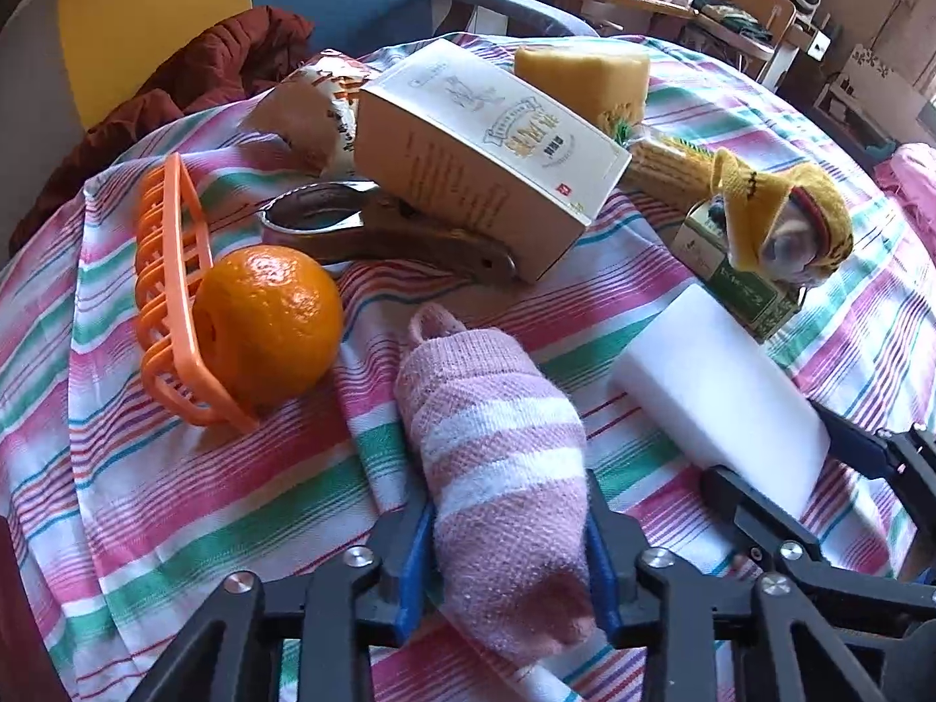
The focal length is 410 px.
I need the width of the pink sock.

Best guess: 3.9cm.

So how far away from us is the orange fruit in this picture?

Around 10.0cm.

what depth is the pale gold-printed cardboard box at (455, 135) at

Close to 11.4cm.

